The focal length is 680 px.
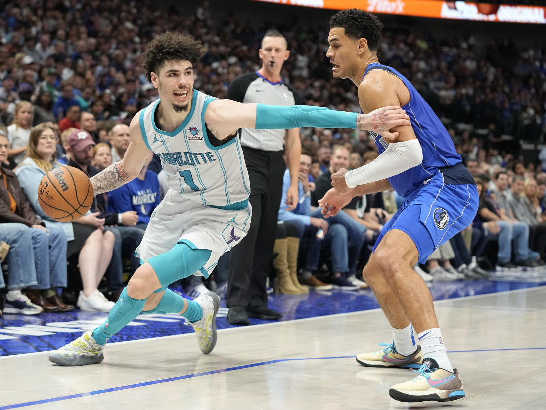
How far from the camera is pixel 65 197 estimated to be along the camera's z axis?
12.3ft

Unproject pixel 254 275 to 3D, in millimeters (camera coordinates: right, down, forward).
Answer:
(-155, 587, 5670)

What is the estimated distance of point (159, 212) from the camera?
12.7 feet

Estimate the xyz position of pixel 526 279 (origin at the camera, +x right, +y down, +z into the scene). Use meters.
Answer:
(3.48, 1.02, 9.40)

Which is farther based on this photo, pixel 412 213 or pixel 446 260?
pixel 446 260

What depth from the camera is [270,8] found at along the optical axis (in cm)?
2281

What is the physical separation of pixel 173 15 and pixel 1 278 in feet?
46.9

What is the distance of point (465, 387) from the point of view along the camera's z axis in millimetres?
3346

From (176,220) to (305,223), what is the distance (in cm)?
383

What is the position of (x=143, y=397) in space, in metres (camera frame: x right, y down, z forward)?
(-0.57, 0.85, 3.00)

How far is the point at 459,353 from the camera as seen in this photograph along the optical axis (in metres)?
4.24

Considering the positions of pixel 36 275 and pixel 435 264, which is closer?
pixel 36 275

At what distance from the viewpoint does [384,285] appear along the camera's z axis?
12.3 ft

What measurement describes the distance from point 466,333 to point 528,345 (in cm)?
57

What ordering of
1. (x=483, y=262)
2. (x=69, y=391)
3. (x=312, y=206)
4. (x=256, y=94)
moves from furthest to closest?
(x=483, y=262) > (x=312, y=206) > (x=256, y=94) > (x=69, y=391)

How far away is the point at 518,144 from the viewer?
66.8ft

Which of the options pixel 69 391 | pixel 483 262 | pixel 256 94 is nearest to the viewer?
pixel 69 391

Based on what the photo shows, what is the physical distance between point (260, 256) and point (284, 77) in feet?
42.8

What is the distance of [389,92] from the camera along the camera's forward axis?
3.35 m

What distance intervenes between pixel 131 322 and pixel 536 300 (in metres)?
4.21

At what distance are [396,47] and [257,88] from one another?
18.9 m

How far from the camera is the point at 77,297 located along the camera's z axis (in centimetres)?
614

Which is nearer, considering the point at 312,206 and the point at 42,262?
the point at 42,262
